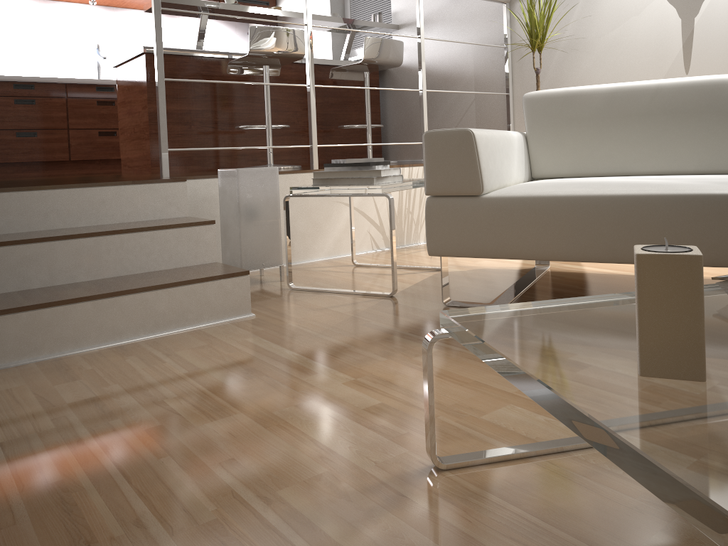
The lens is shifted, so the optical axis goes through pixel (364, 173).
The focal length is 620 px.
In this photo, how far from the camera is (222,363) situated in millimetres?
1566

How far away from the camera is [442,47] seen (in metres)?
4.49

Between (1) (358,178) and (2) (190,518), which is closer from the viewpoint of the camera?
(2) (190,518)

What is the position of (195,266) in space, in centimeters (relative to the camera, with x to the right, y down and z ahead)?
(-58, 32, 216)

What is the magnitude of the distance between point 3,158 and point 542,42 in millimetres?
4114

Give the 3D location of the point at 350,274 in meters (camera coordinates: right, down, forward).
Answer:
(-0.06, 0.44, 2.68)

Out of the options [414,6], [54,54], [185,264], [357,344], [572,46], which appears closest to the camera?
[357,344]

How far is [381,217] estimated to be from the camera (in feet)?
10.9

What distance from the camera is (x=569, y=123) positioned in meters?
2.32

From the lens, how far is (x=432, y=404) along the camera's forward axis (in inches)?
38.8

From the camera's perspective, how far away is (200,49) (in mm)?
4069

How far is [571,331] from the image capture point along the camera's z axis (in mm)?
865

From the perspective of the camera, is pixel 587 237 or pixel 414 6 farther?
pixel 414 6

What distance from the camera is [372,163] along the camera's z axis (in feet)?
7.73

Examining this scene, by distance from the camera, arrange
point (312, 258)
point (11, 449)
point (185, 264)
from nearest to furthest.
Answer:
point (11, 449) < point (185, 264) < point (312, 258)

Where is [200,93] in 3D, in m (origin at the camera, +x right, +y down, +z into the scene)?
(-1.07, -0.52, 4.05)

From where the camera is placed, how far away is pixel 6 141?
486 centimetres

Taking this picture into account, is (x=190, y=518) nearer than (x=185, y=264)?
Yes

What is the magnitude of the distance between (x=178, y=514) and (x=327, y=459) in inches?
9.9

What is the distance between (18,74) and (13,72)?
13cm

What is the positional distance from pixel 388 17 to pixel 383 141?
3.40 feet

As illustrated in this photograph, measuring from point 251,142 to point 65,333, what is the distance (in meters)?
2.67

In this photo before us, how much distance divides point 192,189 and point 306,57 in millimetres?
884
